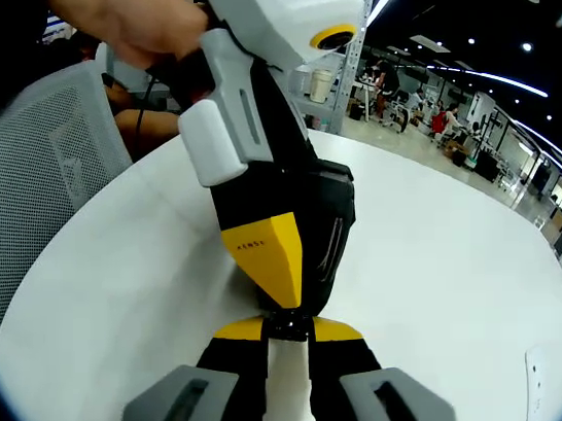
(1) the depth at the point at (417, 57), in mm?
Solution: It's roughly 3814mm from the lens.
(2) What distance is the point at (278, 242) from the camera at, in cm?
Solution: Approximately 8.3cm.
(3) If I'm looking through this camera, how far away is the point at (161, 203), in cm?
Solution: Around 20.7cm.
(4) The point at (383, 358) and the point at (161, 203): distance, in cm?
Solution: Estimated: 24.7cm.
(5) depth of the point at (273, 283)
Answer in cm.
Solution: 9.2cm from the camera.
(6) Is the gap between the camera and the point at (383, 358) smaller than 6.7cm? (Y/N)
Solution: N
